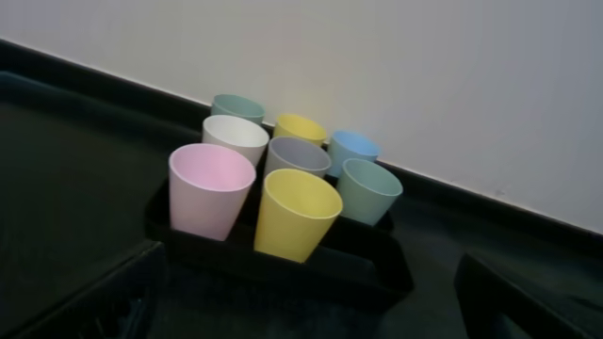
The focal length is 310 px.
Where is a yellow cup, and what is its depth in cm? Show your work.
Position in the image: (302, 203)
Edge pixels: (286, 257), (308, 174)
Size in the image = √((308 - 286)² + (257 - 174)²) = 86 px
Physical size ≈ 8.4 cm
Depth = focal length · physical size / size in the image = 310 · 8.4 / 86 = 30.3 cm
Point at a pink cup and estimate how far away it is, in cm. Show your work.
Position in the image: (212, 172)
Edge pixels: (195, 233), (217, 145)
Size in the image = √((217 - 195)² + (233 - 145)²) = 91 px
Physical size ≈ 8.6 cm
Depth = focal length · physical size / size in the image = 310 · 8.6 / 91 = 29.3 cm
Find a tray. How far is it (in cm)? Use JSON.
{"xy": [367, 259], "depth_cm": 36.3}
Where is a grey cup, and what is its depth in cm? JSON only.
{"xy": [294, 153], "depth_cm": 38.3}
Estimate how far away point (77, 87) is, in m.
0.475
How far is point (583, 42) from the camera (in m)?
0.419
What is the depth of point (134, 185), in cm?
35.1
